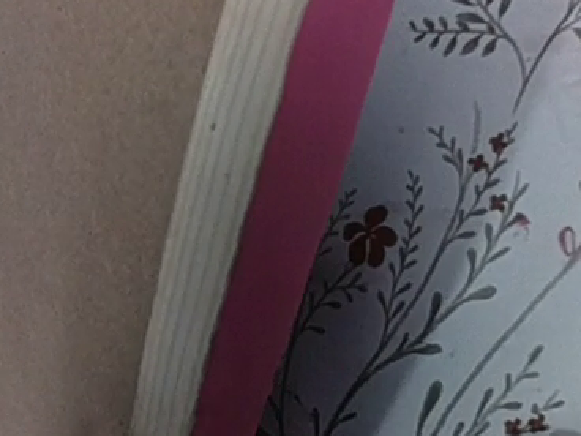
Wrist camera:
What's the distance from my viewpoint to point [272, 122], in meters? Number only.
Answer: 0.073
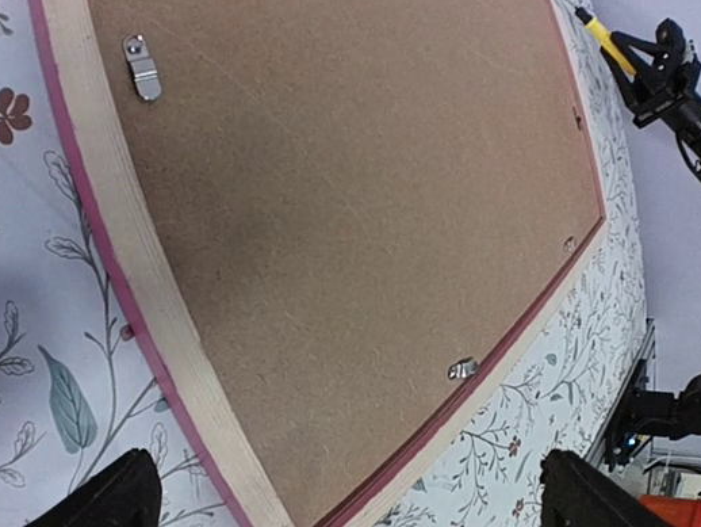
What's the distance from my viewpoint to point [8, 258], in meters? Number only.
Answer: 0.109
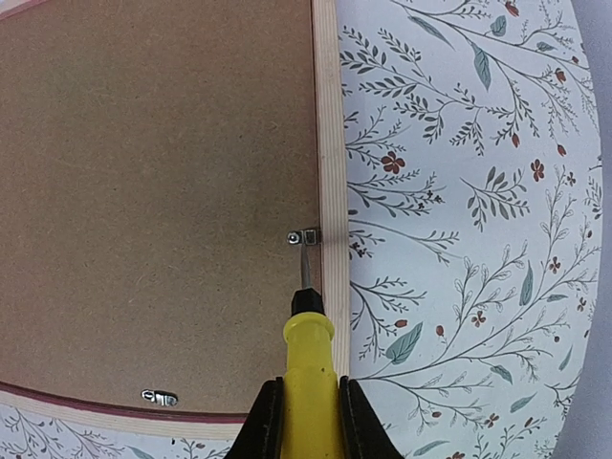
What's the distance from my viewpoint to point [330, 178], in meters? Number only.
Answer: 0.173
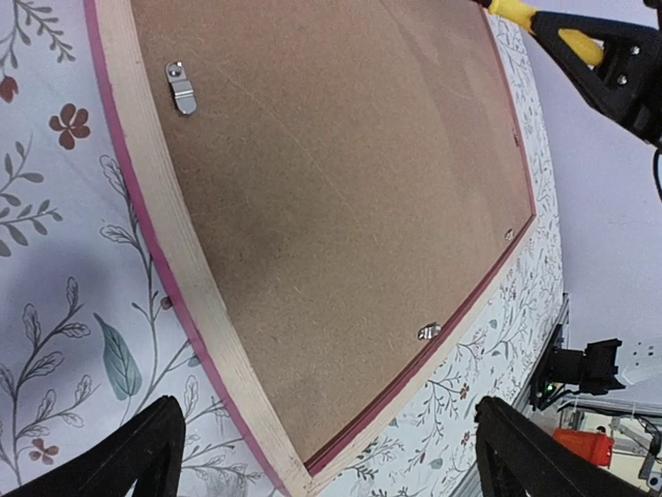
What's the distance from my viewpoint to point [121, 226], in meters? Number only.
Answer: 0.117
